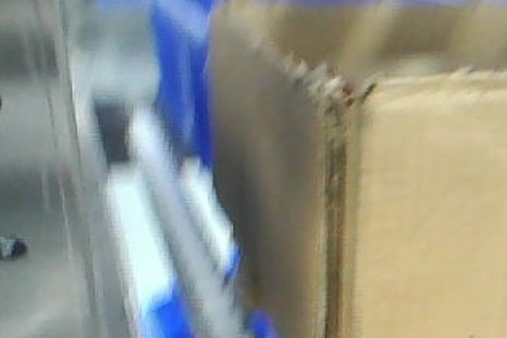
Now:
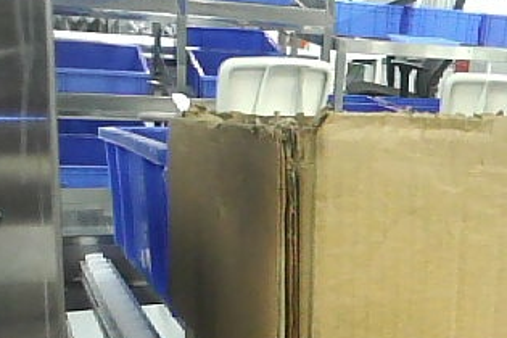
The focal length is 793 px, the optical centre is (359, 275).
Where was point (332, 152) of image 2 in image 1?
[380, 124]
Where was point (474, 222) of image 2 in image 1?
out of view
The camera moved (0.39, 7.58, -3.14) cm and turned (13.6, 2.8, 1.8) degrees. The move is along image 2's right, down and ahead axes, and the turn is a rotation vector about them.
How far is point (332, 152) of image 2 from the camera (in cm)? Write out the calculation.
Same point in image 1: (380, 124)
Lens distortion: small
With the camera's turn undone = (380, 124) rotated by (-13.6, -2.8, -1.8) degrees = (339, 314)
Shift in y = 314 − 152 = 162 px
Pixels from centre = 314 − 275 = 39 px
Depth = (focal length × move down − pixels from centre × move ahead) ÷ shift = (793 × 7.58 − 39 × (-3.14)) ÷ 162 = (6010.94 − (-122.46)) ÷ 162 = 6133.4 ÷ 162 = 37.9 cm
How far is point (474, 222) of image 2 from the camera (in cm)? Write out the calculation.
Same point in image 1: out of view, so can't triangulate
Depth ≈ 41.5 cm
